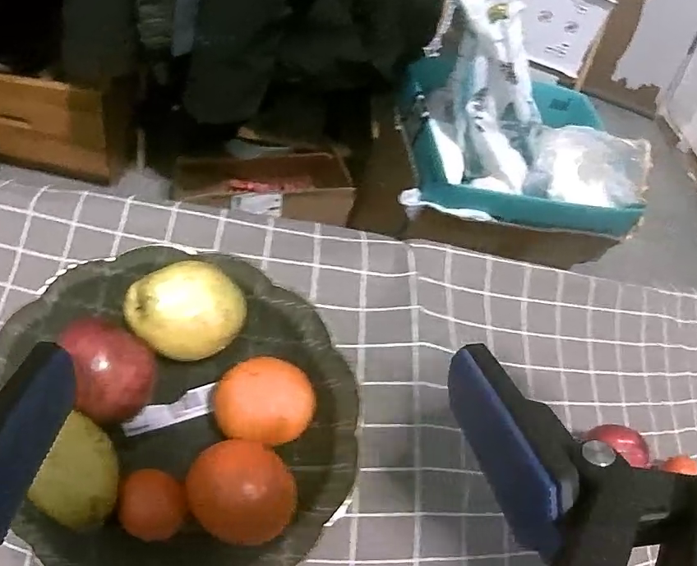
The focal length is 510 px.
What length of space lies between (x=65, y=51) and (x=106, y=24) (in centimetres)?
7.6

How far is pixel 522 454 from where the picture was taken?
0.085m

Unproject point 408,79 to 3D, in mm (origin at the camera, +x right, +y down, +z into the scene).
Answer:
(90, -274, 649)

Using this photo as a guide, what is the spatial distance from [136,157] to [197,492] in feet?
2.570

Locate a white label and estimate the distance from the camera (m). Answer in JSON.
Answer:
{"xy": [155, 420], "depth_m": 0.321}

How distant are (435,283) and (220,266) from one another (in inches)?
7.22

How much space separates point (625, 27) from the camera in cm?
146.6

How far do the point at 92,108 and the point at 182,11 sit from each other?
30.7 centimetres

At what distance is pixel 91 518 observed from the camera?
23.9cm

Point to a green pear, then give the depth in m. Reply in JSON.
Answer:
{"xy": [77, 474], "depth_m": 0.236}

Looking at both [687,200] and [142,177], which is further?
[687,200]

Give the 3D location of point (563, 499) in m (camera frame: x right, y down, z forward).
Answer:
(0.037, 0.037, 0.074)

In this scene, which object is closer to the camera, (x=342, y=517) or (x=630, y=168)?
(x=342, y=517)

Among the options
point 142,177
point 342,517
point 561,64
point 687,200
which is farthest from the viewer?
point 687,200

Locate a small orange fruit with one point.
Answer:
(679, 466)

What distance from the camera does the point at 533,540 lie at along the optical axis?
0.253ft

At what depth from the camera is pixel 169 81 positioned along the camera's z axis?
592 mm

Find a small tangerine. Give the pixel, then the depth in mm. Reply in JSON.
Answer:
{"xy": [151, 504], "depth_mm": 254}

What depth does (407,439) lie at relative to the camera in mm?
341

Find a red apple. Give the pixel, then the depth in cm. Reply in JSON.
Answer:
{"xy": [107, 379], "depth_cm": 26.7}

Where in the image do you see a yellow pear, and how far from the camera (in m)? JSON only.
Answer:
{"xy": [184, 310], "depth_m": 0.294}

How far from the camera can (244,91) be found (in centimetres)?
54.9

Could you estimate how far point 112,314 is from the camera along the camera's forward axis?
34.8 cm
